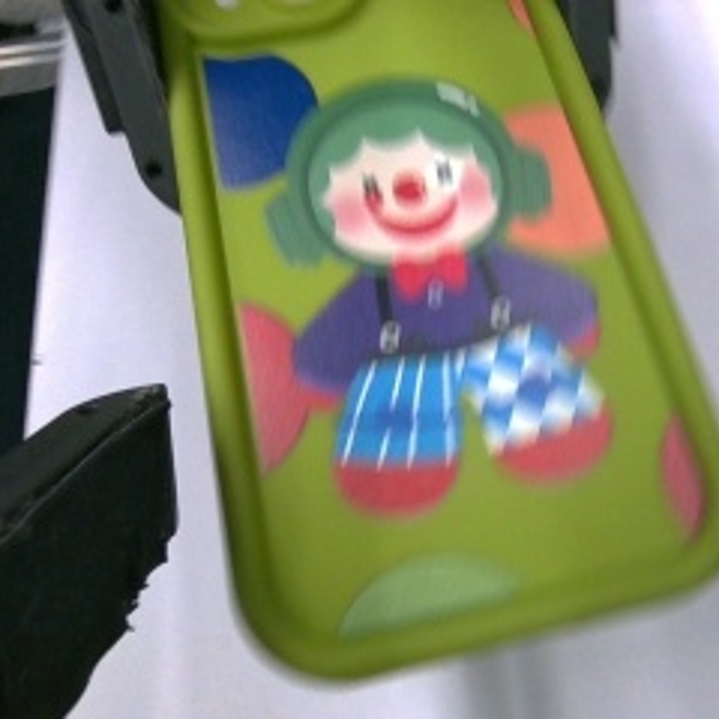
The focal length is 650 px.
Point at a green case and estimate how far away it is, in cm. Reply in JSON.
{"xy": [480, 486], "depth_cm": 10.7}
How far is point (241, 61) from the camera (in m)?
0.133
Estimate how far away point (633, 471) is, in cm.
10.7
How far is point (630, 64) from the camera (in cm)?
23.7
